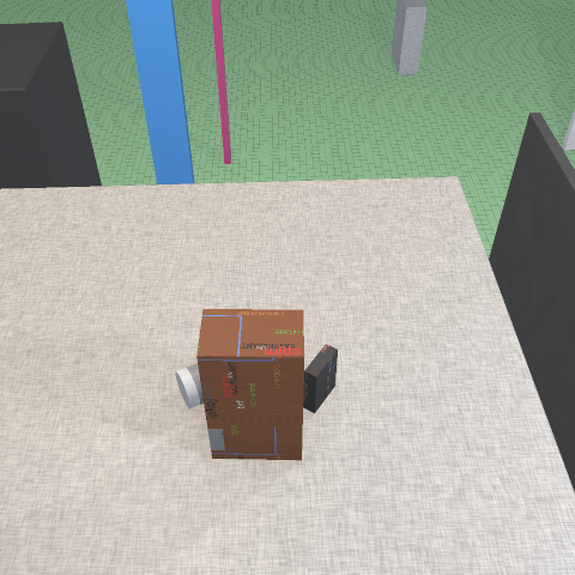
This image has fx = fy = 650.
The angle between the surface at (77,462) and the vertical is 90°.
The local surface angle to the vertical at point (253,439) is 0°.
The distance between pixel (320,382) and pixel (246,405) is 14.2 centimetres.
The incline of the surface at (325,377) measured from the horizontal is 89°.
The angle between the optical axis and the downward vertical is 46°.
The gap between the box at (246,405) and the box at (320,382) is 1.1 centimetres.
